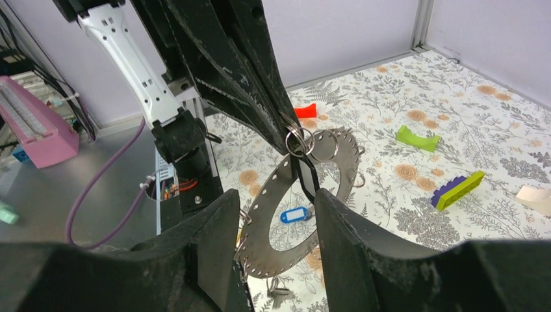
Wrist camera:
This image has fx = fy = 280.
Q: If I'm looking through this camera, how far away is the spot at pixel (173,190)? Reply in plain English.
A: Along the camera's viewing axis, the spot at pixel (173,190) is 56.9 centimeters out.
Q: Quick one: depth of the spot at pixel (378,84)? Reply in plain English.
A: From the look of it, the spot at pixel (378,84) is 74.7 centimeters from the camera.
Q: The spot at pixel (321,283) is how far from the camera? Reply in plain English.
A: The depth of the spot at pixel (321,283) is 40.5 centimeters.
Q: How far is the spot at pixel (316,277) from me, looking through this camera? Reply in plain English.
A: Relative to the camera, the spot at pixel (316,277) sits at a depth of 41.1 centimeters.
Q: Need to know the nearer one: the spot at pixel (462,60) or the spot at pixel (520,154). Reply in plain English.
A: From the camera's viewpoint, the closer of the spot at pixel (462,60) and the spot at pixel (520,154) is the spot at pixel (520,154).
